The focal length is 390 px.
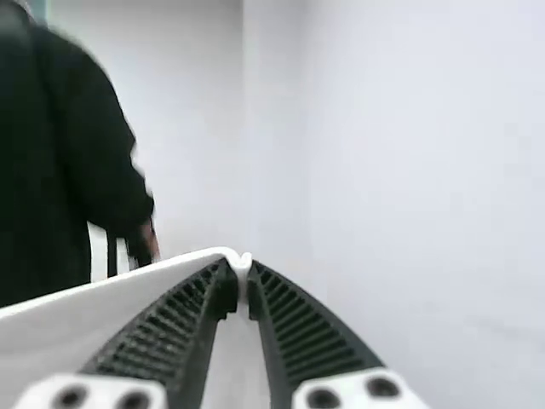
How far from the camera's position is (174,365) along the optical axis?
0.270 ft

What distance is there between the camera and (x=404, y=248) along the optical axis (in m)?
0.655

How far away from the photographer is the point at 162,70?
5.503 feet

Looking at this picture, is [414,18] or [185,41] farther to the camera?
[185,41]

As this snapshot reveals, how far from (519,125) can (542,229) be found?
130 mm

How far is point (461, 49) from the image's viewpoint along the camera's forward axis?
0.552 meters

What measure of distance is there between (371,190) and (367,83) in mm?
204

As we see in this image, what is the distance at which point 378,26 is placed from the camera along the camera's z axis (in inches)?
27.93

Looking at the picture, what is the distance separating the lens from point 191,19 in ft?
5.635

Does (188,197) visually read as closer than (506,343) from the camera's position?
No

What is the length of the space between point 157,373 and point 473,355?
1.908 feet

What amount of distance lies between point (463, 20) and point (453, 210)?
270 mm

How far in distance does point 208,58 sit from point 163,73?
7.98 inches

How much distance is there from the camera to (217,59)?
1.695 m

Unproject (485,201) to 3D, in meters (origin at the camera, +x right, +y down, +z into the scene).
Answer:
(0.292, 0.003, 0.520)

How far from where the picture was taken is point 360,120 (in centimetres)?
75.5

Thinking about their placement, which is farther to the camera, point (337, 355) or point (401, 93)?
point (401, 93)

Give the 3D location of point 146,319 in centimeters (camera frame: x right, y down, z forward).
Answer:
(-3.0, 3.0, 9.6)

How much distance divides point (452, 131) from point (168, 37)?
1466mm

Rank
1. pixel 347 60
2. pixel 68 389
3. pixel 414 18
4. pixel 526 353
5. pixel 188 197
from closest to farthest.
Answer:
pixel 68 389 < pixel 526 353 < pixel 414 18 < pixel 347 60 < pixel 188 197

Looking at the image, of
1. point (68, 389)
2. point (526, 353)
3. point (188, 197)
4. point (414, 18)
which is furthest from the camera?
point (188, 197)

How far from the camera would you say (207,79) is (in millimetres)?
1677

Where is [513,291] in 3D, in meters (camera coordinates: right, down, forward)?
(0.310, 0.117, 0.489)
